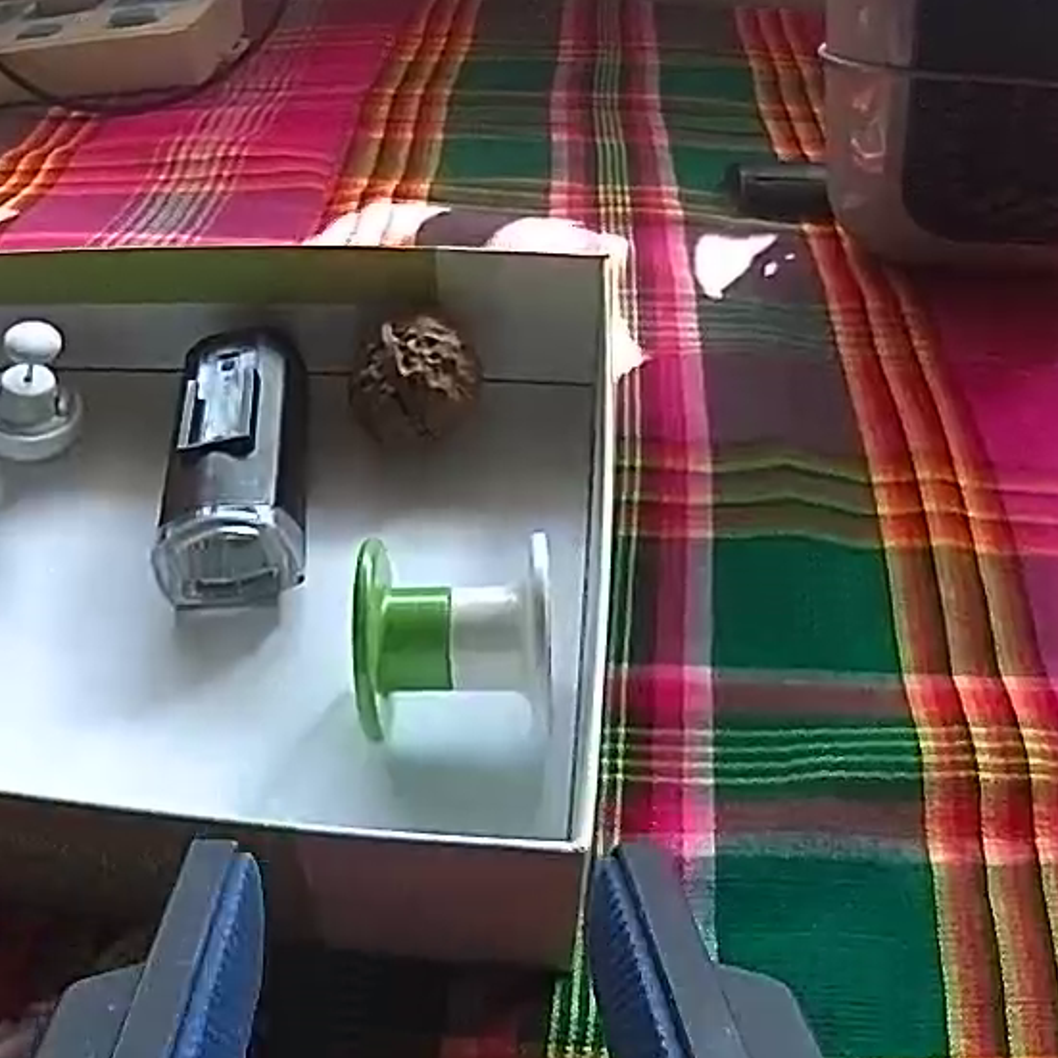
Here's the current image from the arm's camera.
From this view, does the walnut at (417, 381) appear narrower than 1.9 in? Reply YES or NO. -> YES
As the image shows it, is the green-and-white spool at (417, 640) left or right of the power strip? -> right
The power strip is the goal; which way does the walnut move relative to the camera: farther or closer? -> farther
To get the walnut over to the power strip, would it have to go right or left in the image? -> left
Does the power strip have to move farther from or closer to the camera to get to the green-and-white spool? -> closer
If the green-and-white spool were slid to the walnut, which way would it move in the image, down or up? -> up
